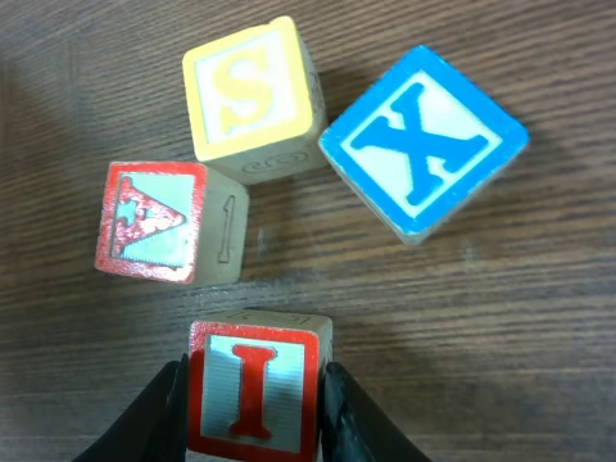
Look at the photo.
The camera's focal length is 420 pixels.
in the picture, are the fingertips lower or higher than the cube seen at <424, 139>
lower
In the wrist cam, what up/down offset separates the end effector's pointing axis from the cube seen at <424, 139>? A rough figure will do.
up 53 millimetres
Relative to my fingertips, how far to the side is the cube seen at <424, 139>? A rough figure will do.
right 34 millimetres
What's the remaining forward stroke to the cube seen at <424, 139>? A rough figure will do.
~12 millimetres
